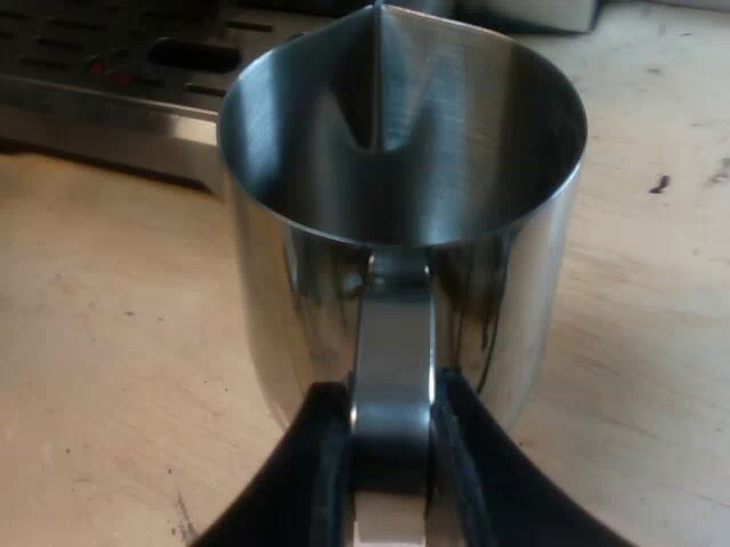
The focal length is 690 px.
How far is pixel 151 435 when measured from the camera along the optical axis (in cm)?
32.7

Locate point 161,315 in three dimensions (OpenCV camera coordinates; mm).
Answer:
(-110, 15, 361)

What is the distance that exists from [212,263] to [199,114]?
0.078 meters

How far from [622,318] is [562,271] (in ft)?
0.116

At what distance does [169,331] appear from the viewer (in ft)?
1.164

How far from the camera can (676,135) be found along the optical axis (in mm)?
366

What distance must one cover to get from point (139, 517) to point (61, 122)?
0.210m

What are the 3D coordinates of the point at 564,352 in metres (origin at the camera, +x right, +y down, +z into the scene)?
(0.085, 0.030, 0.315)

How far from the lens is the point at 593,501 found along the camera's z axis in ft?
0.923

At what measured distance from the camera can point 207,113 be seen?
0.346 m

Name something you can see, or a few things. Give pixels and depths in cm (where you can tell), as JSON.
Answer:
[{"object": "wooden table", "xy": [103, 342], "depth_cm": 35.8}, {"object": "shiny steel mug", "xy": [399, 228]}]

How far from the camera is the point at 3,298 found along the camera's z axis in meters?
0.384

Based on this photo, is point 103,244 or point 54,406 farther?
point 103,244

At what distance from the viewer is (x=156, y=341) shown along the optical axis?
13.91 inches

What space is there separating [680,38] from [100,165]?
1.134ft

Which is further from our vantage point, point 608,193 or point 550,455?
point 608,193

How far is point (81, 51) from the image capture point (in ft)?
1.280

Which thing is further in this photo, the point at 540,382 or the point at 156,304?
the point at 156,304
